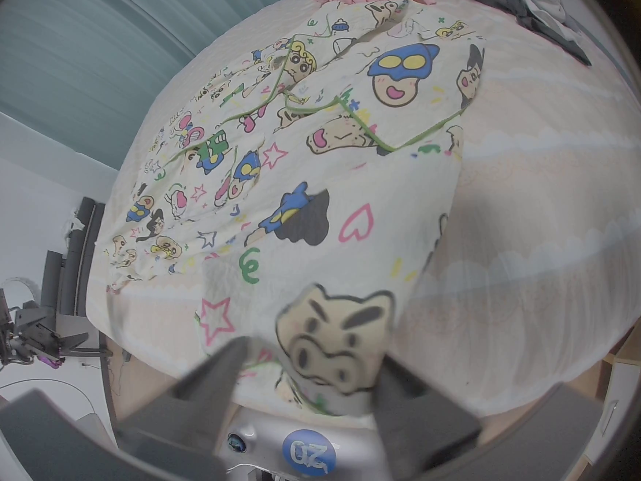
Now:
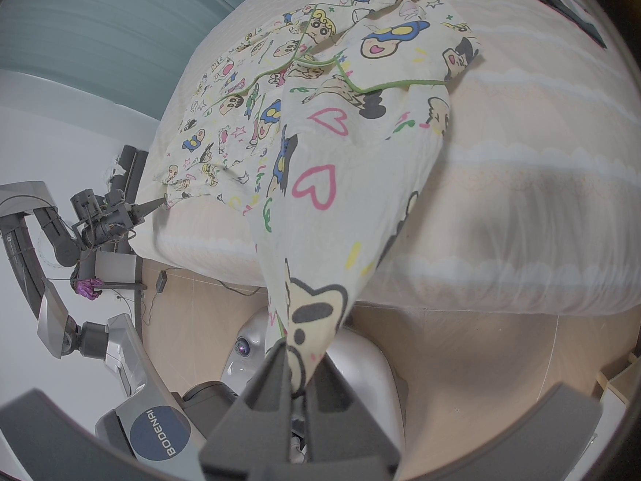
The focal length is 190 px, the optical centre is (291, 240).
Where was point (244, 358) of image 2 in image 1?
[241, 455]
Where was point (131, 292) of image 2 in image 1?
[97, 359]
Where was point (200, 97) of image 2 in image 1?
[155, 155]
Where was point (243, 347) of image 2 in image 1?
[237, 444]
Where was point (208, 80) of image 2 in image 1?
[164, 135]
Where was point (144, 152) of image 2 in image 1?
[103, 207]
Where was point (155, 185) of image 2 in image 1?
[109, 258]
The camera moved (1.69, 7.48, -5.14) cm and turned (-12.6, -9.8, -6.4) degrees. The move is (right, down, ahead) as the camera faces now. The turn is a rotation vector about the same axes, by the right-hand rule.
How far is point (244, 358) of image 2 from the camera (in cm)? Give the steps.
Same point in image 1: (241, 455)
Lens distortion: too large to triangulate
Estimated depth ≈ 41.0 cm
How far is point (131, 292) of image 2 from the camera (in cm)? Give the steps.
Same point in image 1: (97, 359)
Lens distortion: too large to triangulate
Estimated depth ≈ 176.9 cm
